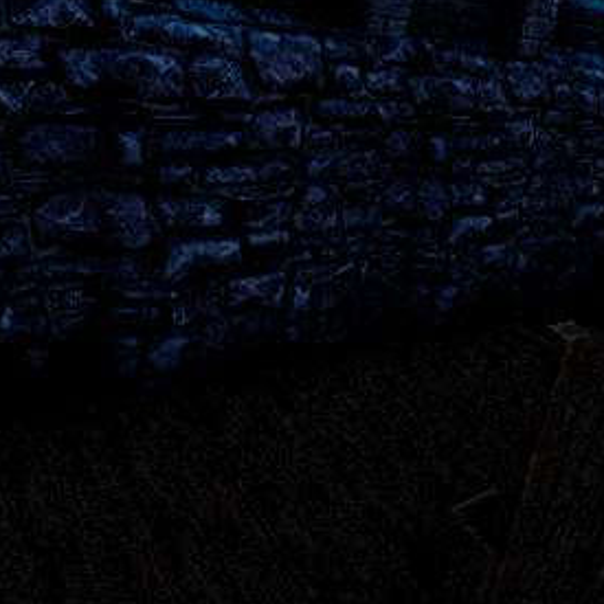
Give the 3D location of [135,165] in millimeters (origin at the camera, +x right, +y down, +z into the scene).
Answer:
(-1166, -1028, 5428)

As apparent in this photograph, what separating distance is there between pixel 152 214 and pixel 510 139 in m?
3.78

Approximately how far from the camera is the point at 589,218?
27.3 ft

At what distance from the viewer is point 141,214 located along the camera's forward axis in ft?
18.4

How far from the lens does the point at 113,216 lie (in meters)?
5.60

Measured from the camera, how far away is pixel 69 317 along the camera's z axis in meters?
5.77

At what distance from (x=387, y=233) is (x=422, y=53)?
1.83 metres

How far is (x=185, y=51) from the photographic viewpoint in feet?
17.6

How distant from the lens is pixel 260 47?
18.4ft

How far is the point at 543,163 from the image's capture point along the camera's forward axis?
7612mm

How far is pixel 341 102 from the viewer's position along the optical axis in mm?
6048

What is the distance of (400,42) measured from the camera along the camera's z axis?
6493 mm

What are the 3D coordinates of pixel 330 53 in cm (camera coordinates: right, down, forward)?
(26, -216, 594)

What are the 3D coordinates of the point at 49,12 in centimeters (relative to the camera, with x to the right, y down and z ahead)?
(-167, -200, 503)

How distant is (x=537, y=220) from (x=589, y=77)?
6.08 feet
